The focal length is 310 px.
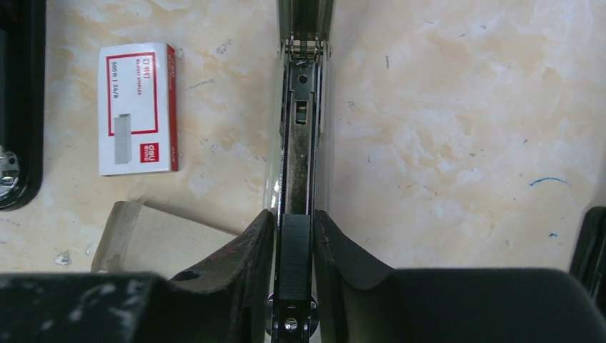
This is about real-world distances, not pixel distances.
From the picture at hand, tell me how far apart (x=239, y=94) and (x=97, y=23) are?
0.096m

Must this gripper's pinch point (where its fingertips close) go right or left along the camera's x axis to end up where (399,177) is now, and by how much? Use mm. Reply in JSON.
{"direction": "right", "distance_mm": 55}

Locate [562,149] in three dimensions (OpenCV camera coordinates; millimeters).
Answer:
(135, -12, 159)

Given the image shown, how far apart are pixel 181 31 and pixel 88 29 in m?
0.056

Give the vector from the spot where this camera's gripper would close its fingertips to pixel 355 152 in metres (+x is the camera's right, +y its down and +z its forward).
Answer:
(0.032, -0.032, 0.015)

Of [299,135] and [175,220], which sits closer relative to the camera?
[299,135]

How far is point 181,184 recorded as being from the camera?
16.7cm

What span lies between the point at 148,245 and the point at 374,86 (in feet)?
0.483

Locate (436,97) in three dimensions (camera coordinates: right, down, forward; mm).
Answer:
(71, -41, 165)

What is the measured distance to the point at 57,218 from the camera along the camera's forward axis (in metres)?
0.168

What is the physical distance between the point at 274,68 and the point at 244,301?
132mm

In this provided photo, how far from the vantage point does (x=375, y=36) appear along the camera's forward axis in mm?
170

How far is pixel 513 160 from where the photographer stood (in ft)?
0.525

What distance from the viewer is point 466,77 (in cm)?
16.5

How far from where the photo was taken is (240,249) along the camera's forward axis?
94 mm

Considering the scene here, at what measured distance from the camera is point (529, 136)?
0.161 meters

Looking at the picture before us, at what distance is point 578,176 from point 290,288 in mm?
158

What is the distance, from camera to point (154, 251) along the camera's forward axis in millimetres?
163

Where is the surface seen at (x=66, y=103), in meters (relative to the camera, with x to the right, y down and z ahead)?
(-0.135, -0.040, 0.174)

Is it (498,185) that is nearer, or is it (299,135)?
(299,135)

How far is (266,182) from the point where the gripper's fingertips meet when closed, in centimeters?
2.7

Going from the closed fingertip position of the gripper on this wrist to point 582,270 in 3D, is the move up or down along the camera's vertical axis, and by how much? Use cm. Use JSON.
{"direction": "down", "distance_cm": 2.6}

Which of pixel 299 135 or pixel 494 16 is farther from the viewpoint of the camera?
pixel 494 16

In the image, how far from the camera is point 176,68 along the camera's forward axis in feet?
0.568

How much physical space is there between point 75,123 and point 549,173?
259 millimetres
